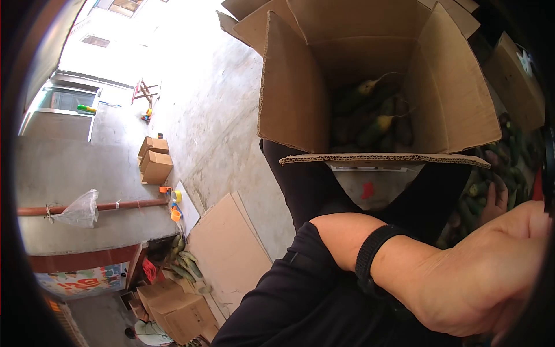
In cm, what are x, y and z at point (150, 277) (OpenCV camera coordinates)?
(-142.3, 109.2, 120.9)

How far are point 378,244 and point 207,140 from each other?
1.226 metres

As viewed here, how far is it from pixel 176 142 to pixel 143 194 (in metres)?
0.570

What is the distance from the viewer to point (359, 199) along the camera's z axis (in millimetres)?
740

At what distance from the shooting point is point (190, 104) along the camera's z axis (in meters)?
1.293

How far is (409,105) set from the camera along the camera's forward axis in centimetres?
49.6

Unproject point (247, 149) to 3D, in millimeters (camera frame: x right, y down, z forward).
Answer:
(-216, -131, 973)

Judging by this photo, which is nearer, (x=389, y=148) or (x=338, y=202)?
(x=338, y=202)

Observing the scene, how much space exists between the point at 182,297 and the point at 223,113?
1.929 meters

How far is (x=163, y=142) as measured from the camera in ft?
4.635

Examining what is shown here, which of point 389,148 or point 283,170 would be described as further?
point 389,148

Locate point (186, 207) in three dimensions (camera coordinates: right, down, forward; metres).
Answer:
(-0.788, 0.267, 1.237)

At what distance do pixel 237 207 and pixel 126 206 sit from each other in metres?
0.987

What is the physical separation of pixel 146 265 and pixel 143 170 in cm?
99.0

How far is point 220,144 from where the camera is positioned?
1.082 metres

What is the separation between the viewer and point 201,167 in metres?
1.165

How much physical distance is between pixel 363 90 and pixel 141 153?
5.804 ft

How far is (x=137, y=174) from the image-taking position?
1.230 meters

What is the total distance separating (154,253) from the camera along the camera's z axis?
1648 mm

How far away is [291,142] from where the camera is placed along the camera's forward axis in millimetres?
303
